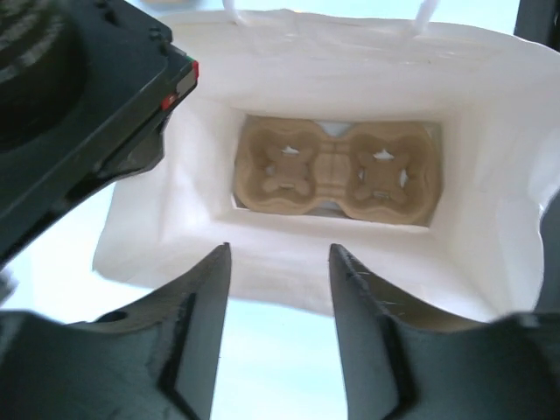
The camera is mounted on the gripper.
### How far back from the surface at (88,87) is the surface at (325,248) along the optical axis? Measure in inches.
8.1

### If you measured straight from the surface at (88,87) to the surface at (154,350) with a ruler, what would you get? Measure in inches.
2.9

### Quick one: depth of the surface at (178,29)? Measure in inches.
6.9

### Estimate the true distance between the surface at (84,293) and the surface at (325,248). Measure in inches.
18.9

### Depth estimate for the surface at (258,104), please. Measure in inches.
12.9

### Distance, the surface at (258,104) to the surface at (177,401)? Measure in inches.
11.5

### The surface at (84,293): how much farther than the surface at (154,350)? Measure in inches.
20.4

